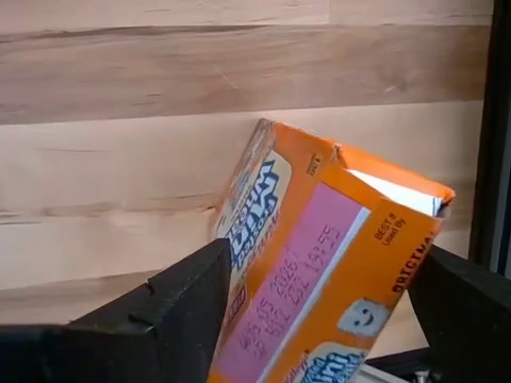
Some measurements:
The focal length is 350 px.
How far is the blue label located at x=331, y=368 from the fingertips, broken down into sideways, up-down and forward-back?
In gripper coordinates, the offset from the fingertips to the blue label located at x=331, y=368 is 0.1 centimeters right, 1.9 centimeters down and 2.8 centimeters back.
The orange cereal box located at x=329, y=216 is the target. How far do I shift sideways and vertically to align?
To line the gripper up with the orange cereal box, it should move 0.0 centimeters right and 2.0 centimeters up.
